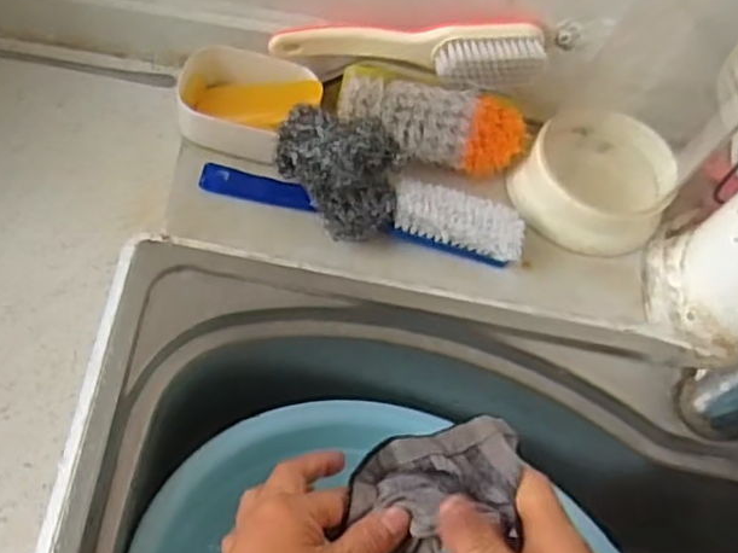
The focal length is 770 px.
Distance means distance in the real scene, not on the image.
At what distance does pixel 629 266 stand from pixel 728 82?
13.4 centimetres

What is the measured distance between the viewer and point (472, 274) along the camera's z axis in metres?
0.599

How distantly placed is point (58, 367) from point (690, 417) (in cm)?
41.9

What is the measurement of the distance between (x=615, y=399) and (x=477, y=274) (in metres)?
0.121

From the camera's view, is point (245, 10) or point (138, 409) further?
point (245, 10)

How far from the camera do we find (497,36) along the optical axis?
0.613 m

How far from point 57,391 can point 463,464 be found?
0.831 ft

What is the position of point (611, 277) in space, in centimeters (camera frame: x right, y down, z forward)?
(16.6, 0.2, 62.3)

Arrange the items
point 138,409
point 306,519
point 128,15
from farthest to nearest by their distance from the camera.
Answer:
point 128,15, point 138,409, point 306,519

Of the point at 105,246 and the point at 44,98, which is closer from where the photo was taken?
the point at 105,246

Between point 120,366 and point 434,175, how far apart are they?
11.18 inches

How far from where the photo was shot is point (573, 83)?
25.74 inches

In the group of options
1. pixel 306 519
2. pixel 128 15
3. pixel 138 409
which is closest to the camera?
pixel 306 519

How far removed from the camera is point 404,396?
60.0 cm

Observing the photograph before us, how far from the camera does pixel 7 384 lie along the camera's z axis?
464mm

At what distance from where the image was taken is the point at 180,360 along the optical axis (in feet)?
1.682

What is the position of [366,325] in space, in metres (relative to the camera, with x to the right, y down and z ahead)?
(-0.005, 0.035, 0.565)

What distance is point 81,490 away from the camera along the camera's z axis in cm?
44.0

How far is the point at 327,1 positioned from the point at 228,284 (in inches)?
9.30

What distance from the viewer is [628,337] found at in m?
0.595

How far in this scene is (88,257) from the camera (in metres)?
0.527

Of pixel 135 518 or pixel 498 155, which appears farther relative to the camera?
pixel 498 155

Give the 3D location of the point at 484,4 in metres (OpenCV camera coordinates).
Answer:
(0.076, -0.196, 0.608)
